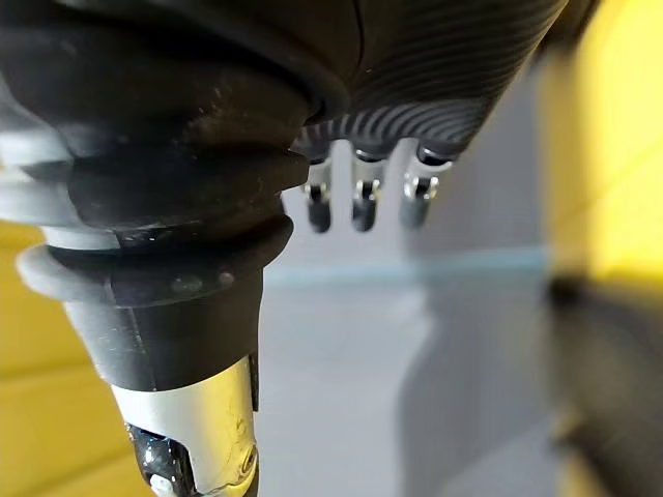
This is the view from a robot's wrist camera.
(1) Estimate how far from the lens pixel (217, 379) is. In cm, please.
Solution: About 8.3 centimetres.
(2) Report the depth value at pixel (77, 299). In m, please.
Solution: About 0.063 metres.
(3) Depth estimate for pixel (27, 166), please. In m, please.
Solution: About 0.050 metres.
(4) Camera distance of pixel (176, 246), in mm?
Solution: About 63 millimetres.
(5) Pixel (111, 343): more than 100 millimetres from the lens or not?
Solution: No.
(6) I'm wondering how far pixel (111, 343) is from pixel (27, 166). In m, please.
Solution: About 0.041 metres.
